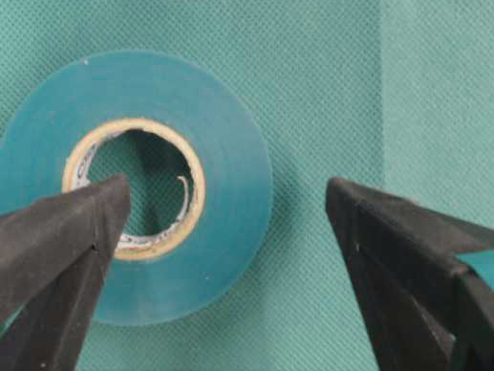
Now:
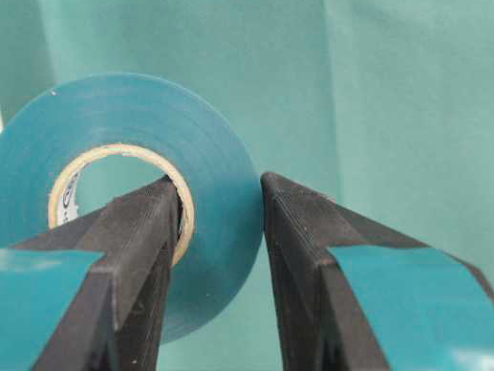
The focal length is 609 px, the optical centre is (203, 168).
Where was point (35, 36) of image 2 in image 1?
out of view
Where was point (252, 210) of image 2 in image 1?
moved
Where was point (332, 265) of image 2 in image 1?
on the gripper
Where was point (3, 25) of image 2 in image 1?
out of view
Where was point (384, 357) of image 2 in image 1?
on the gripper
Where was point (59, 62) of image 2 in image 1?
out of view
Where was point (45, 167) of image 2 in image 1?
moved
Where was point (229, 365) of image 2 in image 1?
out of view
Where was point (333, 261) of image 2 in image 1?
on the gripper
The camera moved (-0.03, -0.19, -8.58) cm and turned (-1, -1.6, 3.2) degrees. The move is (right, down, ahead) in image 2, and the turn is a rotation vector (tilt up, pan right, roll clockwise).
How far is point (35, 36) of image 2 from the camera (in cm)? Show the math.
In image 1: out of view, so can't triangulate
Depth ≈ 24.8 cm
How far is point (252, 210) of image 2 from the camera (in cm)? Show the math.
In image 1: it moved, so can't triangulate
Depth ≈ 13.8 cm
